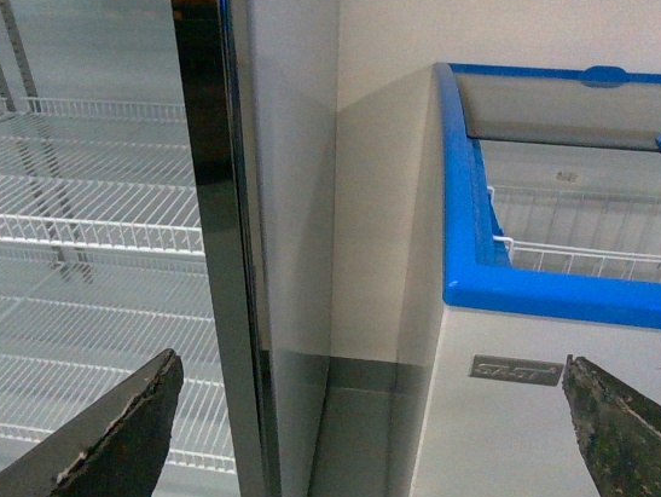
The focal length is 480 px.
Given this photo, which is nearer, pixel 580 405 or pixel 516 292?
pixel 580 405

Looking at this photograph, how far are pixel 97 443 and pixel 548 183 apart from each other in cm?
82.8

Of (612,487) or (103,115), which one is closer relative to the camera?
(612,487)

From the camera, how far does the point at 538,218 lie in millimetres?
819

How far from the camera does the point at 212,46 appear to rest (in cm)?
27.8

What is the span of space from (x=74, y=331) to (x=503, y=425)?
751 mm

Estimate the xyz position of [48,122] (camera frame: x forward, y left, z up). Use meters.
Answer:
(0.777, 0.453, 0.202)

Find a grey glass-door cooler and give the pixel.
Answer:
(76, 213)

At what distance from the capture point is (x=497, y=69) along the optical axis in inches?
30.41

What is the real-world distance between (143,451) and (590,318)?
0.34 m

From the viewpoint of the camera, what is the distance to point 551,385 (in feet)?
1.22

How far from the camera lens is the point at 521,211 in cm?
81.3

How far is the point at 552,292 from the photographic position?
336 millimetres

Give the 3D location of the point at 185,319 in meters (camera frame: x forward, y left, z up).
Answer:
(0.867, 0.263, -0.130)

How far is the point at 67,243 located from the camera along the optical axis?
0.47 meters

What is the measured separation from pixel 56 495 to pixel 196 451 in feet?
2.20

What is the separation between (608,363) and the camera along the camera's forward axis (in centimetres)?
35.5

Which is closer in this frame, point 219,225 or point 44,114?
point 219,225
